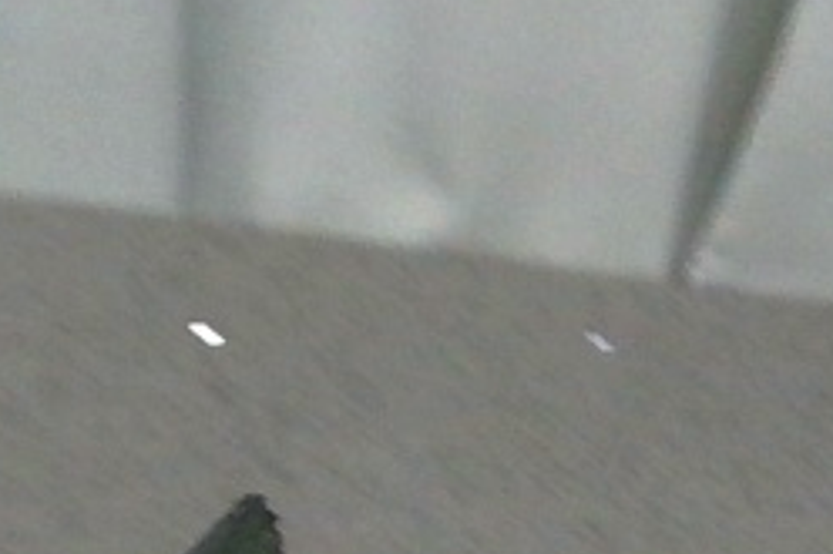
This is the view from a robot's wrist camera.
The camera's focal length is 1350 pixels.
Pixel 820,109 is 8.6 cm above the floor.
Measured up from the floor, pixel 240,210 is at 0.0 cm.
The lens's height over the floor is 29.9 cm.
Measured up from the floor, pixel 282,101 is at 5.2 cm.
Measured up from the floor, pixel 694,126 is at 7.1 cm.
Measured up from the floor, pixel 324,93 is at 5.9 cm.
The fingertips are 22.4 cm off the floor.
